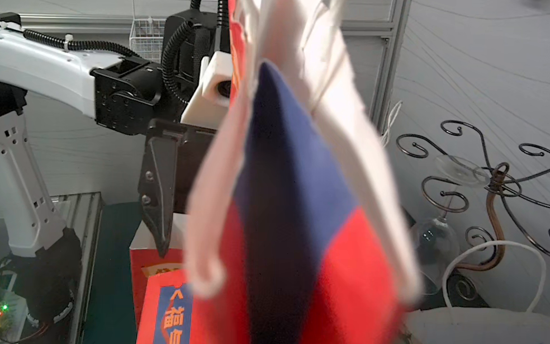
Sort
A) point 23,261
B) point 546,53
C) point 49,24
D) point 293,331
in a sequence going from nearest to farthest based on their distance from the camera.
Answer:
1. point 293,331
2. point 23,261
3. point 546,53
4. point 49,24

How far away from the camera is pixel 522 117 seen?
2.188ft

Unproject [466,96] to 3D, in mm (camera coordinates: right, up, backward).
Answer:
(381, 144, -765)

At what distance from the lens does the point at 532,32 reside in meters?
0.623

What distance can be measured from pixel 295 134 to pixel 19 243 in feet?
1.949

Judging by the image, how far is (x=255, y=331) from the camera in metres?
0.093

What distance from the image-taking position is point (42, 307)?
1.903 feet

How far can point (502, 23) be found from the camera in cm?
66.9

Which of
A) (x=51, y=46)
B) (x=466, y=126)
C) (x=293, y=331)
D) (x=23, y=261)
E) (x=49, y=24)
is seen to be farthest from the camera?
(x=466, y=126)

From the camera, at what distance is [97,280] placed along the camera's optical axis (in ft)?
2.332

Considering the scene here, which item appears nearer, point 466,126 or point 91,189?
point 466,126

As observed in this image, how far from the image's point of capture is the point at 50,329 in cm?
59.8

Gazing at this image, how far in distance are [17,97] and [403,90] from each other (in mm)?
815

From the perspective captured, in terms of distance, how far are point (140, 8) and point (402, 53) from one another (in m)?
0.620

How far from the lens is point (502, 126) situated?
70.4 centimetres

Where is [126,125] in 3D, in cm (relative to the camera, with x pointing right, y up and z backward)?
(-14.7, 4.4, -36.2)

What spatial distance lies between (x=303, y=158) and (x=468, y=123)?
78.3cm

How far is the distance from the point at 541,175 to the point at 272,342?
715 millimetres

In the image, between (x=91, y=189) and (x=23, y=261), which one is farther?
(x=91, y=189)

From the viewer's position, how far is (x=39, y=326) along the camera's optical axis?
1.923 ft

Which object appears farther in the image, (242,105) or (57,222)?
(57,222)

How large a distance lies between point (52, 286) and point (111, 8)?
1.580ft

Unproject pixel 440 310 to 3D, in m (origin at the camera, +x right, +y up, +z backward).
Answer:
(0.163, -0.126, -0.407)
